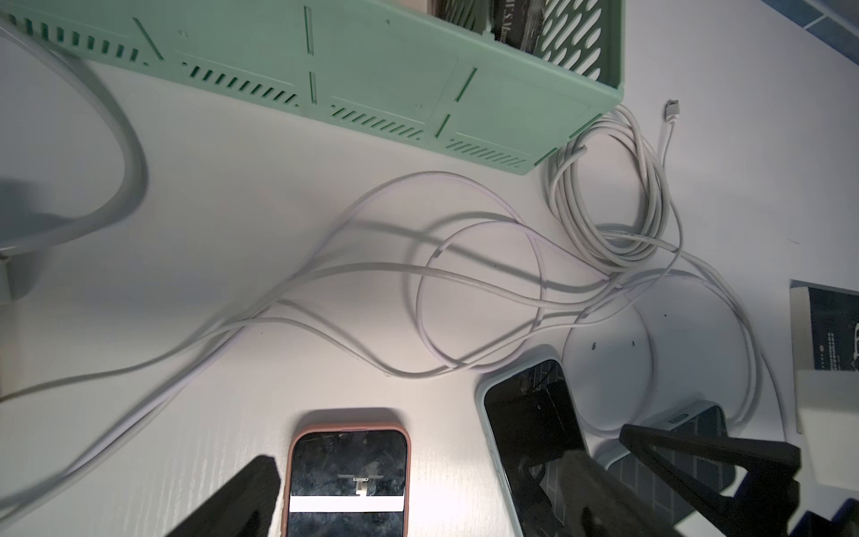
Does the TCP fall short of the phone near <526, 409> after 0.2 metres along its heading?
no
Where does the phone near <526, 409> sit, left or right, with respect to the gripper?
right
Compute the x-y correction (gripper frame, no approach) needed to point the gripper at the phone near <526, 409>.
right 0.077 metres, then down 0.085 metres
